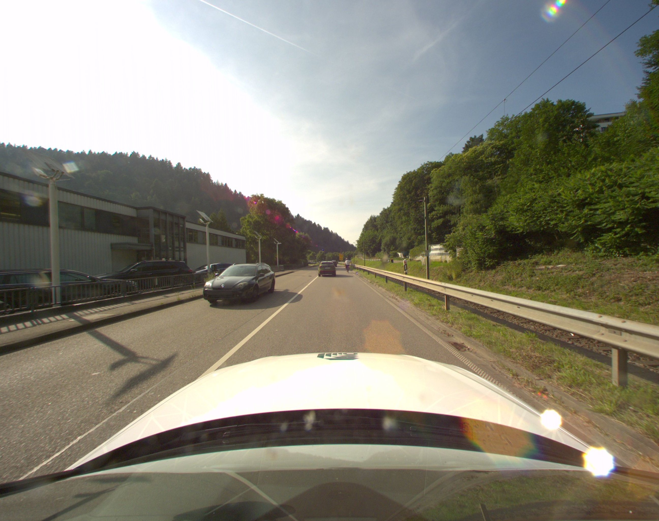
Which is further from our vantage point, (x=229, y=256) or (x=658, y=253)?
(x=229, y=256)

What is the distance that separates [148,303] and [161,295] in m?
2.39

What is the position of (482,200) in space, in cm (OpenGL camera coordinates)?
(3182, 1242, -5302)

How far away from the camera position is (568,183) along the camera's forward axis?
1353 centimetres

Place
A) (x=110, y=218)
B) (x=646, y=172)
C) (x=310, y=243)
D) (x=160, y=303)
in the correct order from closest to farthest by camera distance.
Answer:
(x=160, y=303) → (x=646, y=172) → (x=110, y=218) → (x=310, y=243)

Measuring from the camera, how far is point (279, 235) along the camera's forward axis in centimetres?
4970

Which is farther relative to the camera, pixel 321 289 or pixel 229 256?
pixel 229 256

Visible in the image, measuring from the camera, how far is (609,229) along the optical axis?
12.3m

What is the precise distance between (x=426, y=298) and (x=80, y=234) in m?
21.0

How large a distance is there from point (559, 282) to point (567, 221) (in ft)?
11.1

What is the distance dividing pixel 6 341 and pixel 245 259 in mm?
41418

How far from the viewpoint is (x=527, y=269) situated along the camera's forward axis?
1586cm

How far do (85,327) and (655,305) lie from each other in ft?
56.2

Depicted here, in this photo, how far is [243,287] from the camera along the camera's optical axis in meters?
9.44

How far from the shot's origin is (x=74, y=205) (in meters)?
15.5

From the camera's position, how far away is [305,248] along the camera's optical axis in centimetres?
6984

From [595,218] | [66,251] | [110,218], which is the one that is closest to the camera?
[595,218]

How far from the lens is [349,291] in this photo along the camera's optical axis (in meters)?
12.2

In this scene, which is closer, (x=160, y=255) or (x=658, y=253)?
(x=658, y=253)

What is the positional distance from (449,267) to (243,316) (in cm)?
2057

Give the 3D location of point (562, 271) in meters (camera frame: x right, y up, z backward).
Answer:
(12.46, -0.69, -13.44)

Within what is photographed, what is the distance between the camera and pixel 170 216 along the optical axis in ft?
74.9

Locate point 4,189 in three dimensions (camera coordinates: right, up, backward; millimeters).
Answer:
(-16369, 3428, -12258)
